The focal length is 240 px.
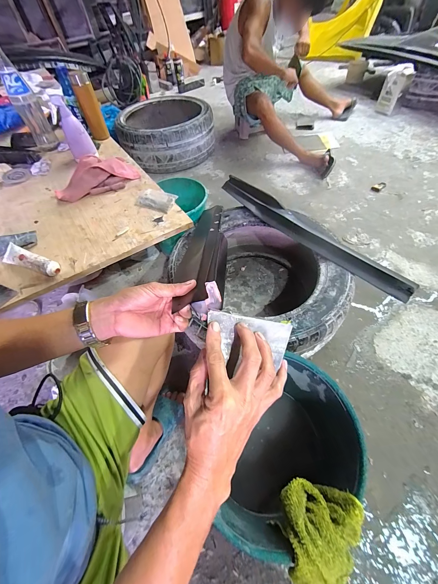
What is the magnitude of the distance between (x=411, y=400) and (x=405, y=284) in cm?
35.0

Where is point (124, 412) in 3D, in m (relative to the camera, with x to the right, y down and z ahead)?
(-0.188, 0.240, 0.479)

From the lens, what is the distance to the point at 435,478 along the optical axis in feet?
2.018

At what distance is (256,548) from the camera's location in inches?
13.61

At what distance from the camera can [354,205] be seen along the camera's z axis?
49.29 inches

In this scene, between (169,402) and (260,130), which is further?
(260,130)

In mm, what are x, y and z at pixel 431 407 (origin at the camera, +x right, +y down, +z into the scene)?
(618, 334, 700)

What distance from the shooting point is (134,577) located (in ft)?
0.722

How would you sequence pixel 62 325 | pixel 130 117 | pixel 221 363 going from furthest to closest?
pixel 130 117 > pixel 62 325 > pixel 221 363

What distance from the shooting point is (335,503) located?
38.1 cm

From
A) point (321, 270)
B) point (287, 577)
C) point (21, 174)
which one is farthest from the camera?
point (21, 174)

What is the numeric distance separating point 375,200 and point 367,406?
1.055 m

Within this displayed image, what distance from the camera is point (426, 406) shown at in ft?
2.302

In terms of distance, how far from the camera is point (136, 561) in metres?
0.228

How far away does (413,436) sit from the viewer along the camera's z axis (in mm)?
664

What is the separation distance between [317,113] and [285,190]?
1044 millimetres

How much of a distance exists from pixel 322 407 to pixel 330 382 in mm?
170

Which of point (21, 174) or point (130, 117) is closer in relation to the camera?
point (21, 174)

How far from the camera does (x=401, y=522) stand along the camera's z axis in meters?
0.569

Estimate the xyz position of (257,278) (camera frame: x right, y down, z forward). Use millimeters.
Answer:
(163, -55, 1020)

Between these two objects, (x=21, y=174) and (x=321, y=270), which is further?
(x=21, y=174)

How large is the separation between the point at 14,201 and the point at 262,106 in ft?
4.359

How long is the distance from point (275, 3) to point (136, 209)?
161.2 cm
